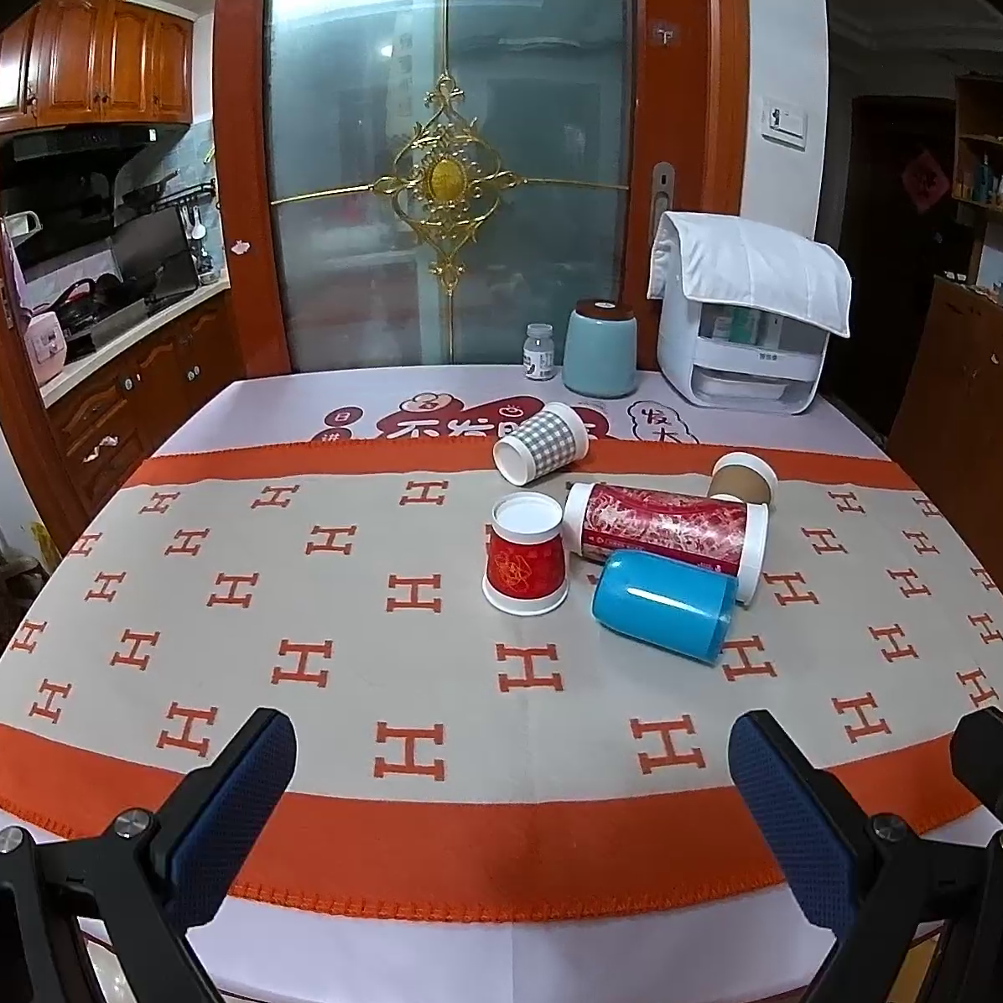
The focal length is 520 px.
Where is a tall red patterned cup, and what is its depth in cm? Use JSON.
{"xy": [525, 580], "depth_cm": 39.7}
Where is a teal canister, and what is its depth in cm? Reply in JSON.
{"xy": [600, 338], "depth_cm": 68.1}
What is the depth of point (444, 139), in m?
0.611
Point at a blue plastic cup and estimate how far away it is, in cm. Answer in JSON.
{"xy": [665, 603], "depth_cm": 35.8}
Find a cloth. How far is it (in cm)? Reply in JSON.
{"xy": [725, 259], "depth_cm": 56.4}
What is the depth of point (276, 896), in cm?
24.0
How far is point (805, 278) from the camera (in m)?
0.570
